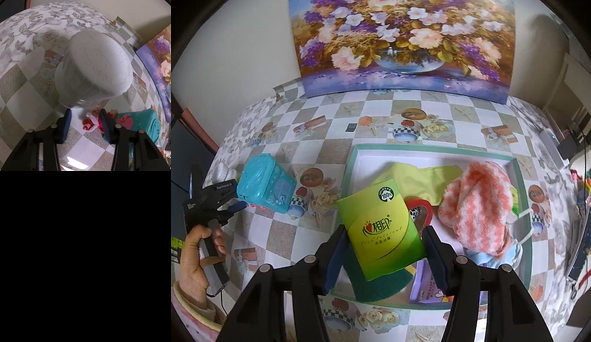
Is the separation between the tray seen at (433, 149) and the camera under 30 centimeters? Yes
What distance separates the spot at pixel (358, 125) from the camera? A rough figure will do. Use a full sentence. The spot at pixel (358, 125) lies at roughly 32 centimeters from the camera.
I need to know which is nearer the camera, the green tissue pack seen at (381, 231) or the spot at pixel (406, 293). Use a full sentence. Between the green tissue pack seen at (381, 231) and the spot at pixel (406, 293), the lens is nearest to the green tissue pack seen at (381, 231).
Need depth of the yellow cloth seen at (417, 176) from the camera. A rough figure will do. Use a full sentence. The yellow cloth seen at (417, 176) is at a depth of 24 centimeters.
